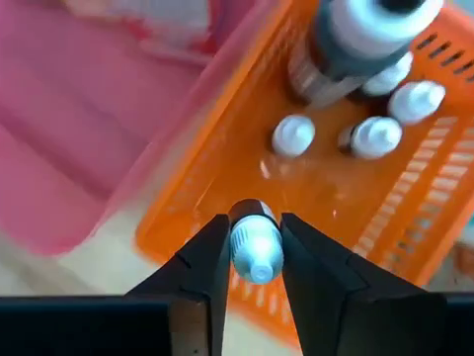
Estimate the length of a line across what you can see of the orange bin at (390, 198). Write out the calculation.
Physical size ≈ 11.3 cm
Opposite edges: (228, 82), (458, 234)
Apparent size = √((458 - 228)² + (234 - 82)²) = 276 px
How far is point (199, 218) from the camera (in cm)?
18.7
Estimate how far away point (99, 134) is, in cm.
18.8
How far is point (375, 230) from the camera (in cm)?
17.5
